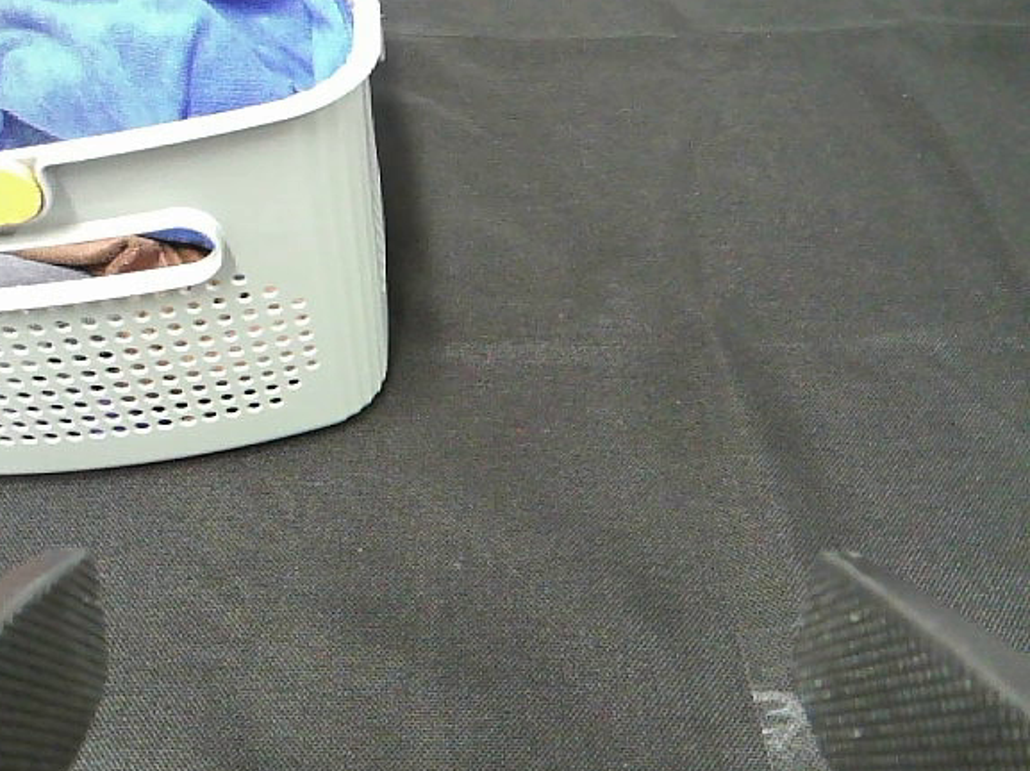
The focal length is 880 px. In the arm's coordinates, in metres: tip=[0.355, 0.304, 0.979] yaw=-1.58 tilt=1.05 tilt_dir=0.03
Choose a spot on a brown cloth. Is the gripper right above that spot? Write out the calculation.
Brown cloth: at (122, 254)
Going straight down, the gripper lands: below the image
Gap right in the image ≈ -0.137 m
Gap up in the image ≈ 0.209 m
Image right, in the arm's axes = (cos(yaw), sin(yaw)) = (cos(-1.58), sin(-1.58)) = (-0.009, -1.000)
Image up, in the arm's axes = (-sin(yaw), cos(yaw)) = (1.000, -0.009)
Move = gap right × image right + gap up × image up = -0.137 × (-0.009, -1.000) + 0.209 × (1.000, -0.009) = (0.210, 0.135) m
Goal = tip + move = (0.355, 0.304) + (0.210, 0.135) = (0.565, 0.439) m
Distance to move = √(0.210² + 0.135²) = 0.250 m
Lined up (within 0.02 m)? 0.250 ≥ 0.02, so no
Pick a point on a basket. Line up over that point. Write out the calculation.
Basket: at (193, 336)
Going straight down, the gripper lands: below the image
Gap right in the image ≈ -0.116 m
Gap up in the image ≈ 0.196 m
Image right, in the arm's axes = (cos(yaw), sin(yaw)) = (cos(-1.58), sin(-1.58)) = (-0.009, -1.000)
Image up, in the arm's axes = (-sin(yaw), cos(yaw)) = (1.000, -0.009)
Move = gap right × image right + gap up × image up = -0.116 × (-0.009, -1.000) + 0.196 × (1.000, -0.009) = (0.197, 0.114) m
Goal = tip + move = (0.355, 0.304) + (0.197, 0.114) = (0.552, 0.418) m
Distance to move = √(0.197² + 0.114²) = 0.228 m
Lined up before moving (within 0.02 m)? 0.228 ≥ 0.02, so no
